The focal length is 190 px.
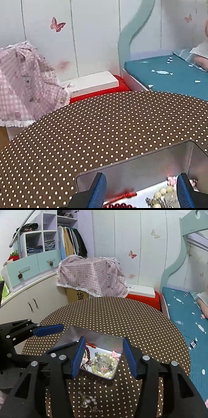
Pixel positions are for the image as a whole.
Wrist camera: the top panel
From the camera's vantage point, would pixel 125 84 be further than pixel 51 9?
Yes

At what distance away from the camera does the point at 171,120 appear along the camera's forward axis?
35.3 cm

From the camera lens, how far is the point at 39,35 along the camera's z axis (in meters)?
1.39

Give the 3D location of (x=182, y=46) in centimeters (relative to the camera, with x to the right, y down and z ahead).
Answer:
(75.3, -60.3, 169.1)

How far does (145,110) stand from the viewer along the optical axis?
401 mm

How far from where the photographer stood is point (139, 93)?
47.4cm

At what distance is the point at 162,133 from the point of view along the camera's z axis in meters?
0.32

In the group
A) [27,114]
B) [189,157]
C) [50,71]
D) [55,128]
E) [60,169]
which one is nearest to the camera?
[189,157]

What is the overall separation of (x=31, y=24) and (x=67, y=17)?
29.8 cm

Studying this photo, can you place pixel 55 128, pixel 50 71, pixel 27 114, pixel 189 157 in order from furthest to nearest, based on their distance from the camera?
pixel 50 71, pixel 27 114, pixel 55 128, pixel 189 157

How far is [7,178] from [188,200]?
12.14 inches

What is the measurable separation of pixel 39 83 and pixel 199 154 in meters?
1.19

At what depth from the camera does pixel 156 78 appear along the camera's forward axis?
4.149 ft

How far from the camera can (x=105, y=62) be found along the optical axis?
162.8 centimetres

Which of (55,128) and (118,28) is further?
(118,28)

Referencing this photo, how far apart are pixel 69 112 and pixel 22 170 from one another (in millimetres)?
187

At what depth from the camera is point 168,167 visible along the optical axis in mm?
211

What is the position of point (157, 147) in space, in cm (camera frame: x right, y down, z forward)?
(8.7, 7.2, 29.2)

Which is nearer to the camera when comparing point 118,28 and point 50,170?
point 50,170

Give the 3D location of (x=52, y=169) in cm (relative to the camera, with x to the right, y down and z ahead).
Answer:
(-8.8, 10.3, 28.6)

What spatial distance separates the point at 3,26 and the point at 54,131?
4.390 ft

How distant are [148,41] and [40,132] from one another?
147.6cm

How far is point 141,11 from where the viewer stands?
1.46 meters
